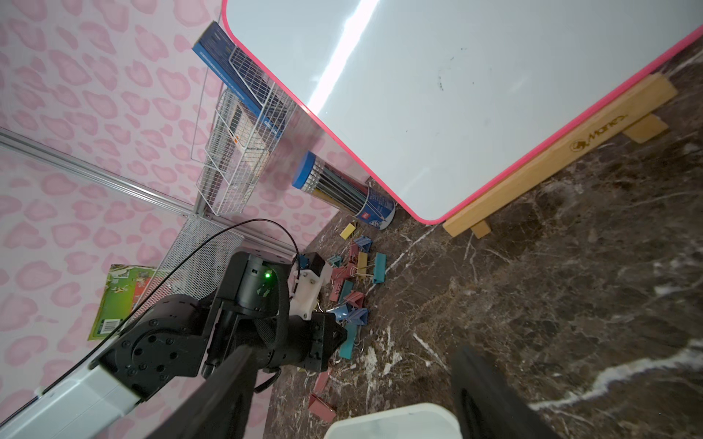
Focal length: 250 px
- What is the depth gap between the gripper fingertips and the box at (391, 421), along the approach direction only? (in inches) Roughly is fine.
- approx. 3 inches
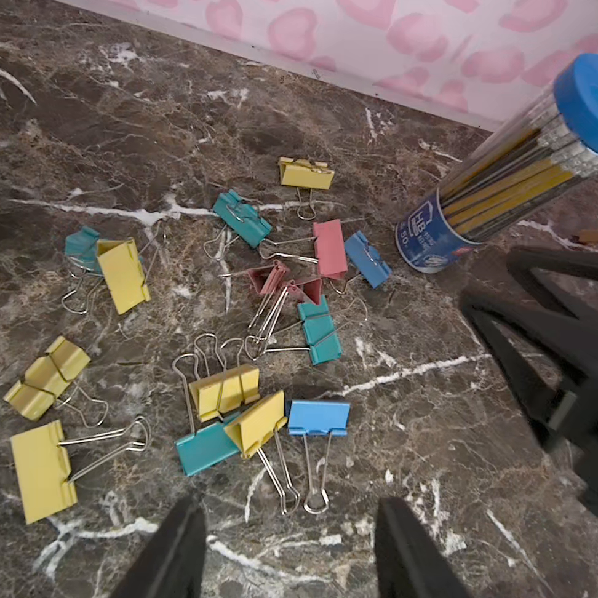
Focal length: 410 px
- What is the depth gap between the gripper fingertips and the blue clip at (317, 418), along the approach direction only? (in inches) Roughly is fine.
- approx. 7 inches
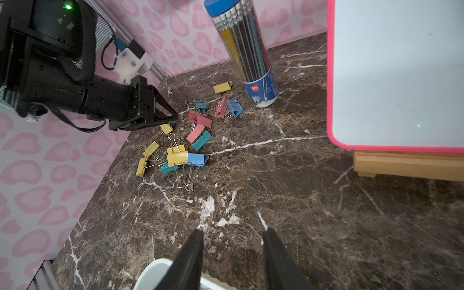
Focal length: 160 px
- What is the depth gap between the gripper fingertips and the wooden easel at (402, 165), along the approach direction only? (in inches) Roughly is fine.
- approx. 3 inches
